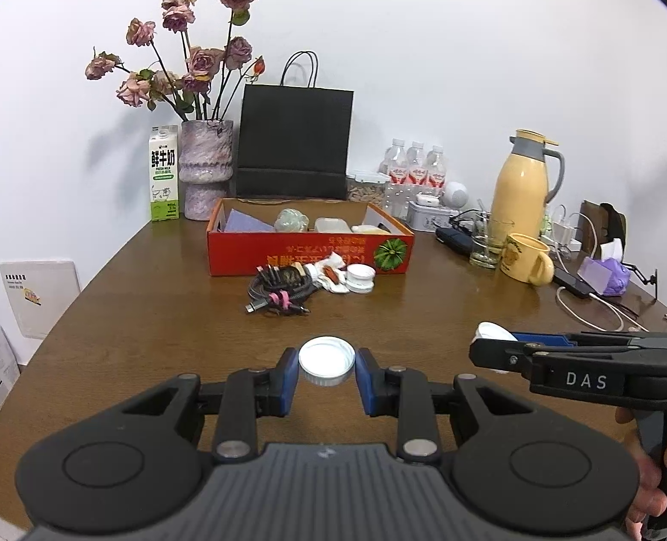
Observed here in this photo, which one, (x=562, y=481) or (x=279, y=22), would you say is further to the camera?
(x=279, y=22)

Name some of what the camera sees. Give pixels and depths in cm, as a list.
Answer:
- worktop [159, 317]: 35.5 cm
- wrapper [330, 273]: 46.5 cm
- white lid [360, 277]: 46.0 cm
- red box [309, 250]: 47.7 cm

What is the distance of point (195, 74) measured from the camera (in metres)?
0.49

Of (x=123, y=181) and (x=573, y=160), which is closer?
(x=123, y=181)

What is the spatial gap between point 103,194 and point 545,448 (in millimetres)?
1009

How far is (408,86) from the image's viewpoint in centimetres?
75.4

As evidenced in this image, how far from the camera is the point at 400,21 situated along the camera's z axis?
0.66 metres

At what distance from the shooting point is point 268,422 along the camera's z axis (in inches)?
9.55

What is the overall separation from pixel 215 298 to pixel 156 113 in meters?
0.61

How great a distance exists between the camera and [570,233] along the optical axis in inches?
31.55

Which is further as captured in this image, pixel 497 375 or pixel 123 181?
pixel 123 181

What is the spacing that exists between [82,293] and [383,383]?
0.48 m

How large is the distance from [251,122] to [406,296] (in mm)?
504

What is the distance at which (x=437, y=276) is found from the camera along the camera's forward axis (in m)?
0.55

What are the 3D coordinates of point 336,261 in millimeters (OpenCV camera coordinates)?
(5, -13, 478)

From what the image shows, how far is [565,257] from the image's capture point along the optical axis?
762mm

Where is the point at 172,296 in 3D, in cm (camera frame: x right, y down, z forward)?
(-22.2, 3.5, 40.1)

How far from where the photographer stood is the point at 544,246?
577 millimetres
